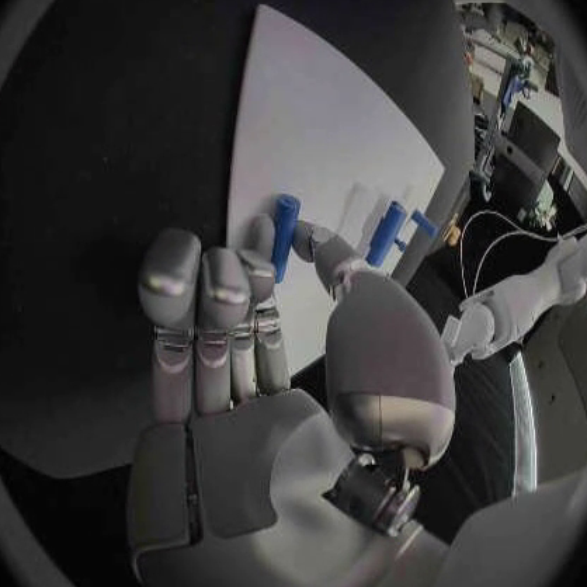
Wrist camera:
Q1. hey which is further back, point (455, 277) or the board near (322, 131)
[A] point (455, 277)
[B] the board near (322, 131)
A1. [A]

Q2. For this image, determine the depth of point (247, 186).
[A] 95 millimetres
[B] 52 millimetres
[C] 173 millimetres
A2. [A]

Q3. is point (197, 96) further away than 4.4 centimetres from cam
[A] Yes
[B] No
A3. [A]

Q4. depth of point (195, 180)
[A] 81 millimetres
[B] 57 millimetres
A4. [A]

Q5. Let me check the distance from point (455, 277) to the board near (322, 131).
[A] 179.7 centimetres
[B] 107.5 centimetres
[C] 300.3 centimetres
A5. [C]

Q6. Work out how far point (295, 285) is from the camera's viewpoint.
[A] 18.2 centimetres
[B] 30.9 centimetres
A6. [A]

